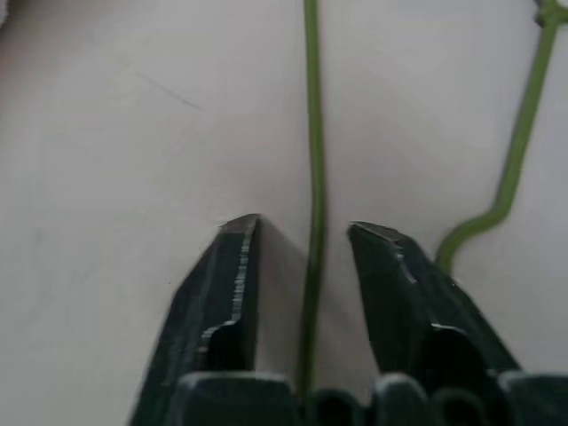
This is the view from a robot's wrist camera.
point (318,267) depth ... 10.0 centimetres
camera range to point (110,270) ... 10.1 centimetres
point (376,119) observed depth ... 10.9 centimetres
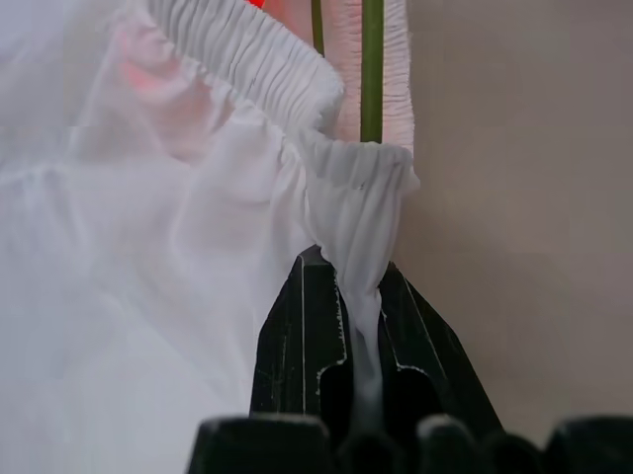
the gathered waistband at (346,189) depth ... 6.8 centimetres
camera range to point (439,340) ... 6.4 centimetres
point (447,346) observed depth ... 6.3 centimetres
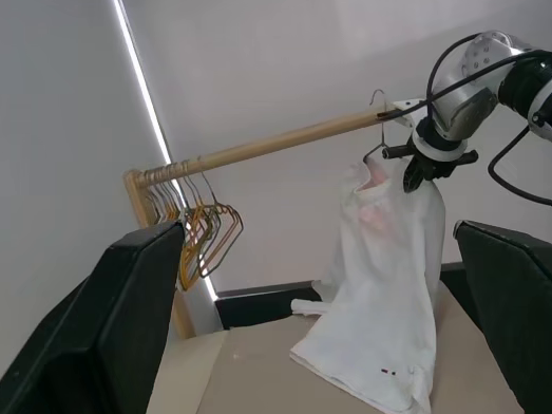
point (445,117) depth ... 44.3 centimetres
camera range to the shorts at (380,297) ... 61.7 centimetres
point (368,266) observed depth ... 64.6 centimetres
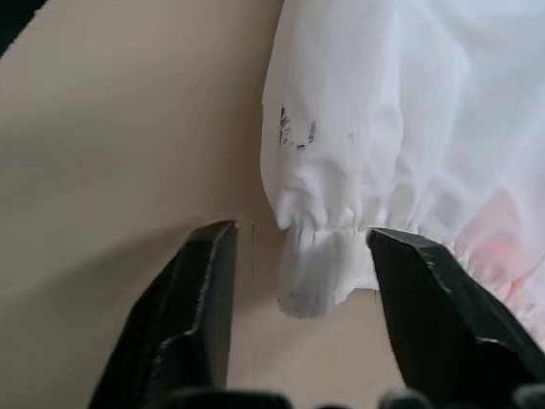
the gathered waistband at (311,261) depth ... 9.9 centimetres
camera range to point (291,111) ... 9.3 centimetres
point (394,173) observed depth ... 11.4 centimetres
